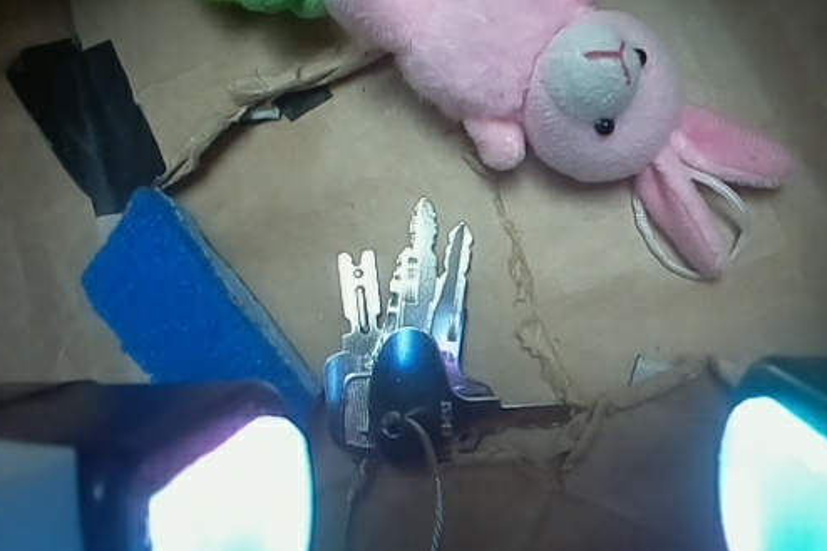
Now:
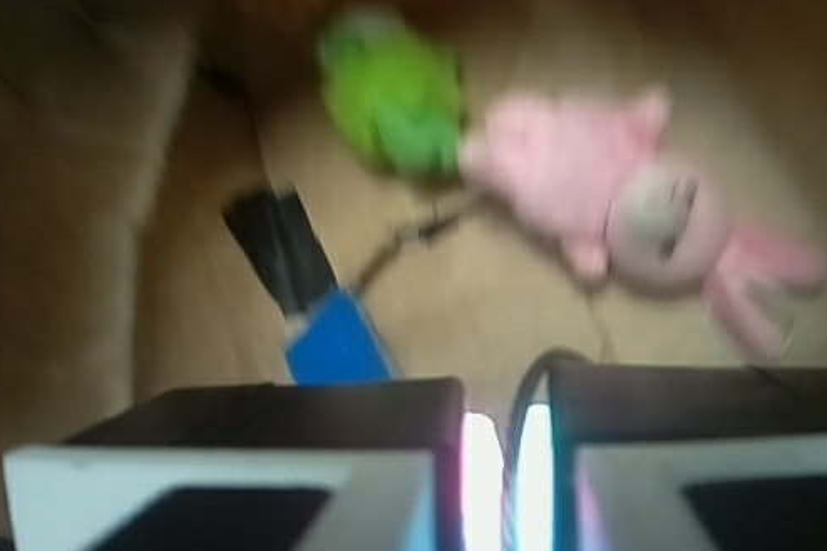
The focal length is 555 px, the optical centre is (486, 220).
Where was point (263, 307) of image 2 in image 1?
[65, 197]
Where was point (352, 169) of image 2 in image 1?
[189, 18]
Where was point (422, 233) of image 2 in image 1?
[283, 102]
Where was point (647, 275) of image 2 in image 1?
[573, 166]
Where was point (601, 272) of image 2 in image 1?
[516, 159]
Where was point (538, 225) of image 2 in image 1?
[435, 93]
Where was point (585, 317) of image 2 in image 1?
[492, 216]
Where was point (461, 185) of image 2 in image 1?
[333, 37]
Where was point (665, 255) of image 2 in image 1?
[599, 140]
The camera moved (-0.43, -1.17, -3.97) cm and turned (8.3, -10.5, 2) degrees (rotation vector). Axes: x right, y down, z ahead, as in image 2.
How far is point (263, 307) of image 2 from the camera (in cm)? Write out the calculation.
Match in image 1: (65, 197)
Lens distortion: too large to triangulate
Estimated depth ≈ 20.1 cm
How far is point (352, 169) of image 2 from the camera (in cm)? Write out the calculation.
Match in image 1: (189, 18)
Lens distortion: too large to triangulate
Estimated depth ≈ 20.8 cm
